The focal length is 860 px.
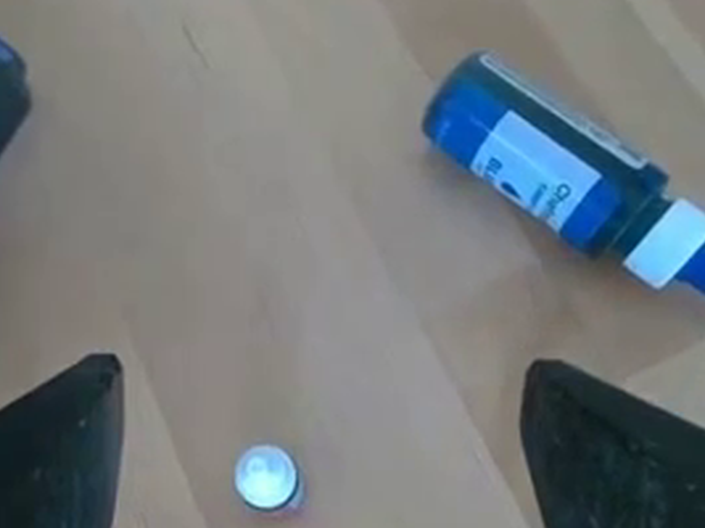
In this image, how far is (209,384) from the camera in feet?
0.960

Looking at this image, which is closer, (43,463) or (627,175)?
(43,463)

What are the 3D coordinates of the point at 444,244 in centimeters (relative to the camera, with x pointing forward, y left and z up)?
(30.9, -3.1, 0.7)

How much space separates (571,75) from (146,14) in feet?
0.556

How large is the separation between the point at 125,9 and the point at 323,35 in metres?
0.085

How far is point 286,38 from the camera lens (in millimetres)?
342

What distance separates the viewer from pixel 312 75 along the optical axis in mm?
335

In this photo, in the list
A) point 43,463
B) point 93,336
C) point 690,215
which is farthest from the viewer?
point 93,336

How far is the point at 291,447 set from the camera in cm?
28.4

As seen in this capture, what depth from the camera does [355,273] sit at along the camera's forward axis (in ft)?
1.004

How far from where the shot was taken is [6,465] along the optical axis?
7.5 cm

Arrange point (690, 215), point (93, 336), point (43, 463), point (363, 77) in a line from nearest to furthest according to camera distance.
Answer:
point (43, 463)
point (690, 215)
point (93, 336)
point (363, 77)

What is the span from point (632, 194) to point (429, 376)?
3.37 inches

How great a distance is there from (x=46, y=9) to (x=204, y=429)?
0.194m

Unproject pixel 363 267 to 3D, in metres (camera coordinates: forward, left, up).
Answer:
(0.306, -0.003, -0.001)

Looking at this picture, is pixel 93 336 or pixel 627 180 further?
pixel 93 336

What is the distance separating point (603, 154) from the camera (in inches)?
11.09

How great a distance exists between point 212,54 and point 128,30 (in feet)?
0.128

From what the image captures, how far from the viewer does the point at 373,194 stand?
1.038 feet

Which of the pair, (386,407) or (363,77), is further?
(363,77)

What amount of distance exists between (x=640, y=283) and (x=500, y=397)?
2.42 inches

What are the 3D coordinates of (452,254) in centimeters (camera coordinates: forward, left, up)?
(30.7, -3.4, 0.3)

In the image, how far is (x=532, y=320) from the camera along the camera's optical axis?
298 mm
